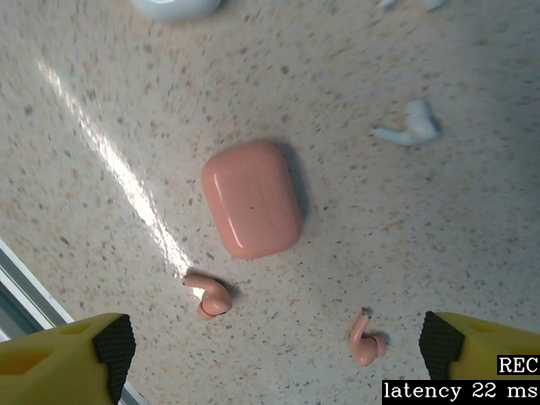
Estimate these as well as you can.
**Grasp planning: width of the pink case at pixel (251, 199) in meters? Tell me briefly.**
About 0.043m.

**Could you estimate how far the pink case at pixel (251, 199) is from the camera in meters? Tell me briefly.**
0.163m from the camera.

